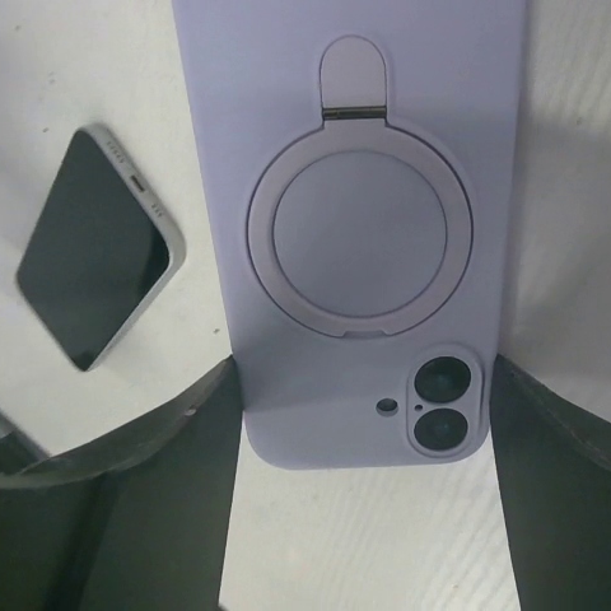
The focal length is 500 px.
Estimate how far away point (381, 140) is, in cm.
11.1
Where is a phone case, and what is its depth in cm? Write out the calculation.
Pixel: (360, 191)
Opposite edges: (213, 234), (505, 234)
Apparent size = 505 - 213 = 292 px
Actual size: about 7.1 cm
Distance from the camera = focal length * actual size / apparent size = 500 * 7.1 / 292 = 12.2 cm
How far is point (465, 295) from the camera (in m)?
0.13
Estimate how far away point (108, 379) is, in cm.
29.6
